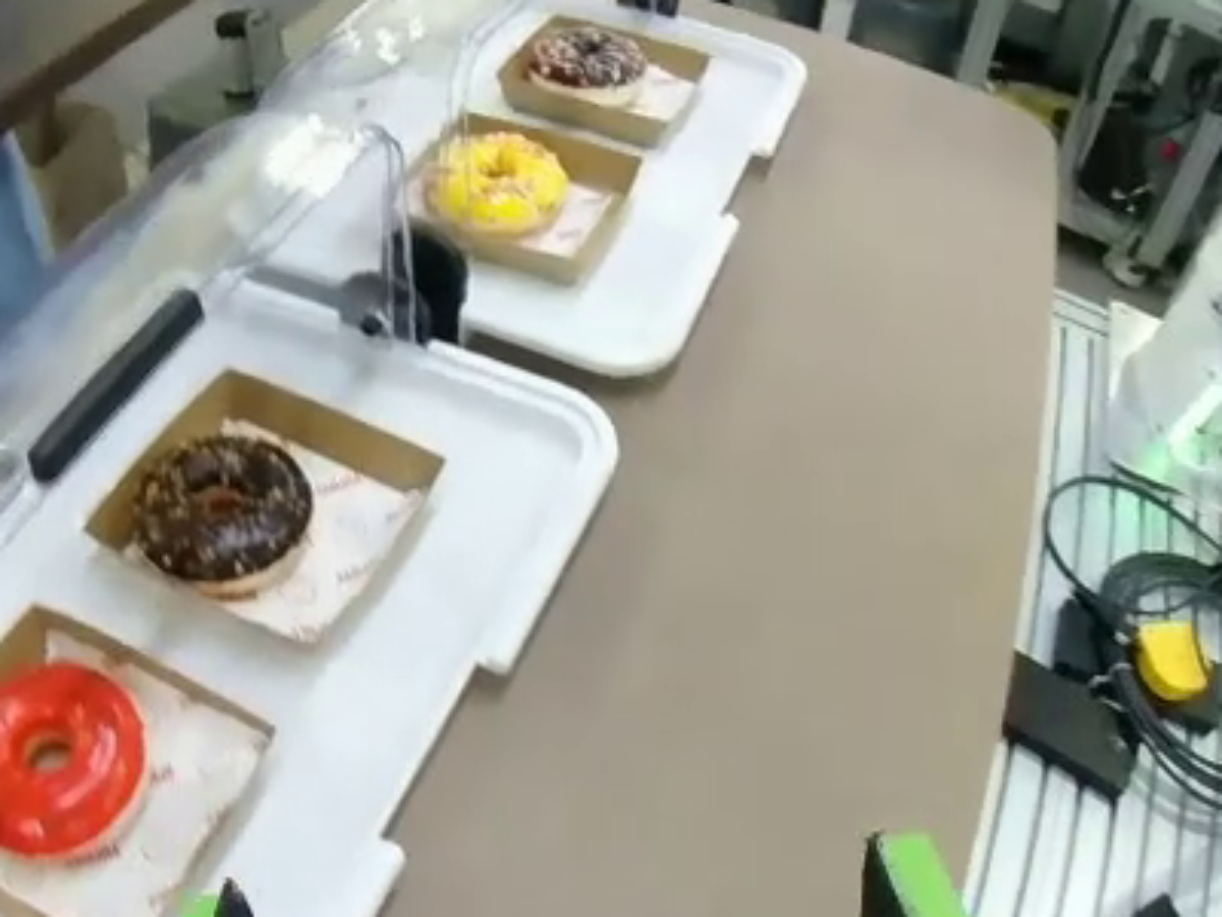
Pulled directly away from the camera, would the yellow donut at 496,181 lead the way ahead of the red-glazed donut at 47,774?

yes

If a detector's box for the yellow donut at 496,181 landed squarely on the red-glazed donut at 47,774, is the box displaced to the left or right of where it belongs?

left

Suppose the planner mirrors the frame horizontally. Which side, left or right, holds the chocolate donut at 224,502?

right

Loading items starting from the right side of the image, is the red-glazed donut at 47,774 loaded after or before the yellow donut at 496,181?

after

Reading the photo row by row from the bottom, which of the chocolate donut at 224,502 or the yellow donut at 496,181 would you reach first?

the chocolate donut

